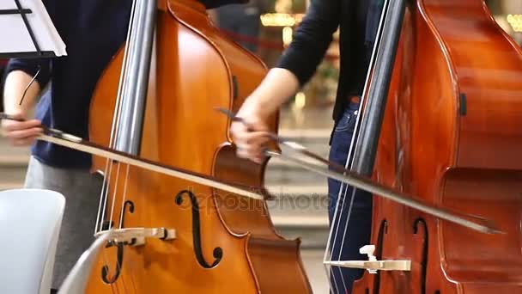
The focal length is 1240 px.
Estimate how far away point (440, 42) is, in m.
2.383
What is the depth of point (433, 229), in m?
2.343
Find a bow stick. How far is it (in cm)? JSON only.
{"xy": [370, 185], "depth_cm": 226.2}
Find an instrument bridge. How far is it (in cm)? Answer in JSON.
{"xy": [136, 235], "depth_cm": 273.0}
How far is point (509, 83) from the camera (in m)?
2.359
